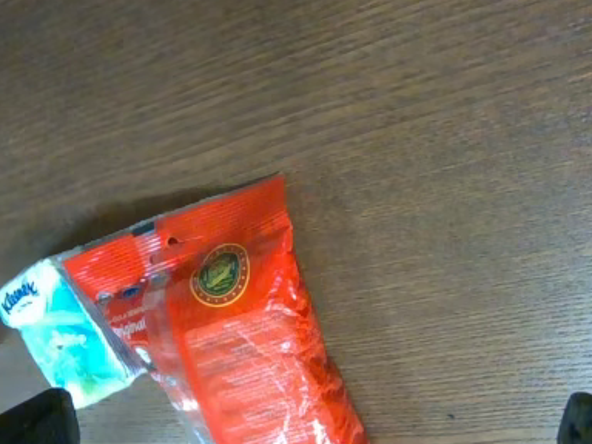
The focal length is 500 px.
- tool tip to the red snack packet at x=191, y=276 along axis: 4.6 in
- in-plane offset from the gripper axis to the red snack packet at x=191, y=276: 2.2 in left, then 1.4 in down
